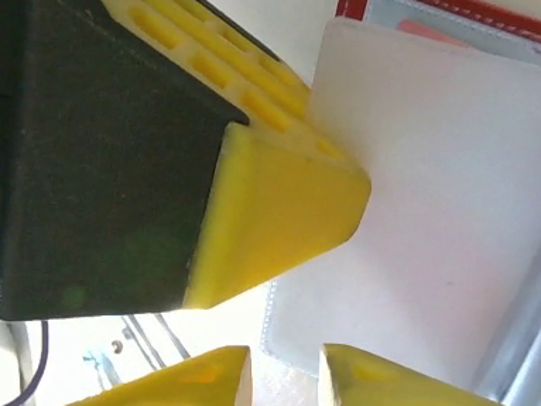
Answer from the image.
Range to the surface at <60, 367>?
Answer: Approx. 0.505 metres.
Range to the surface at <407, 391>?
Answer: Approx. 0.075 metres.
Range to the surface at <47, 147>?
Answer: Approx. 0.086 metres.
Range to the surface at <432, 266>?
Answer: Approx. 0.130 metres.
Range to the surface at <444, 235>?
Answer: Approx. 0.126 metres.
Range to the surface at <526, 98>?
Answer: Approx. 0.112 metres.
